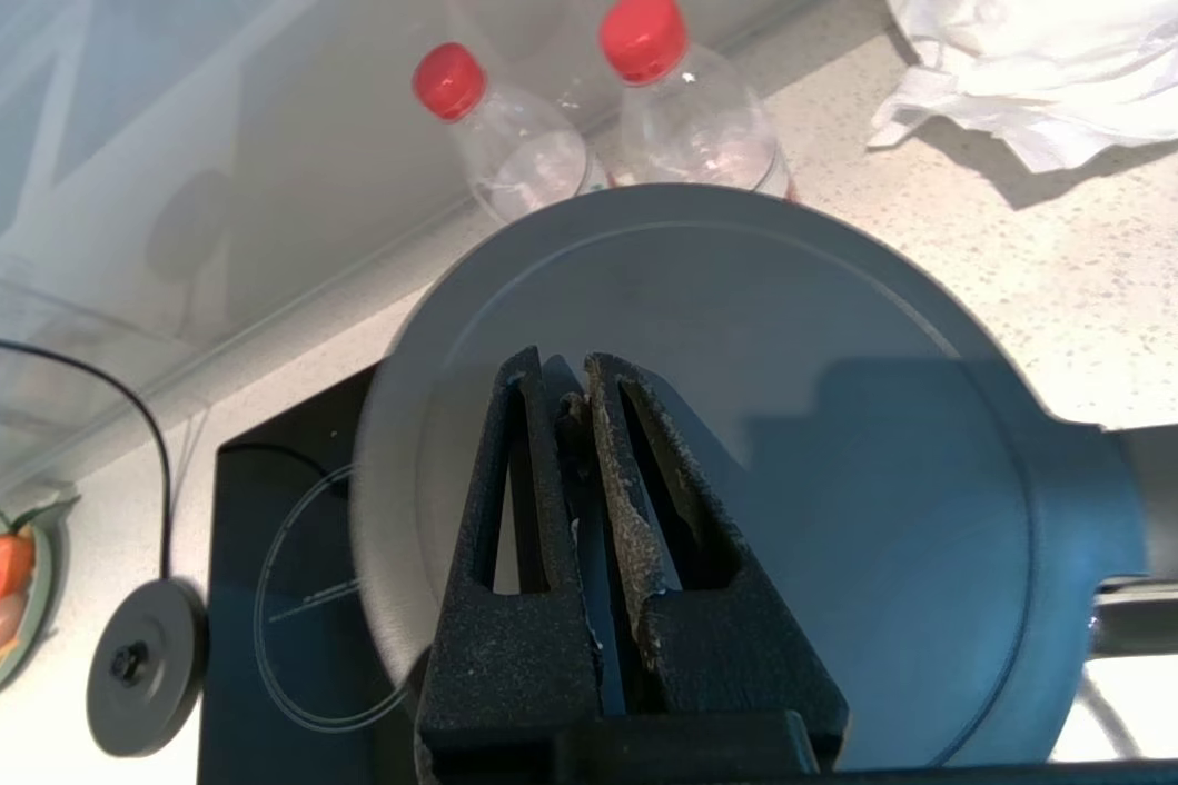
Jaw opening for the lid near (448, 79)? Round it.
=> About 0.03 meters.
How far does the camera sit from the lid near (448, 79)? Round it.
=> About 0.32 meters.
